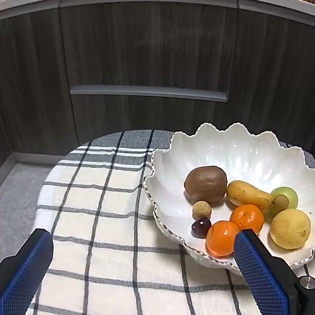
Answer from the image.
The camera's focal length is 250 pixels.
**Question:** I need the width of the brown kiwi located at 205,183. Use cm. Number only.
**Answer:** 6.3

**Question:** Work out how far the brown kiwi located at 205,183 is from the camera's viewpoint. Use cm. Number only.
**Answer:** 33.9

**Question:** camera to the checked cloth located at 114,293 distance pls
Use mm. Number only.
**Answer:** 265

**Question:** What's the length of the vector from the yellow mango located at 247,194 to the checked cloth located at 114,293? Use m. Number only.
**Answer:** 0.217

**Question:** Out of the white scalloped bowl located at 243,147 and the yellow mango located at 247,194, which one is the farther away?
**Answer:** white scalloped bowl

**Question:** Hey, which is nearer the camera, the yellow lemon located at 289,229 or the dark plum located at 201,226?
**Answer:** yellow lemon

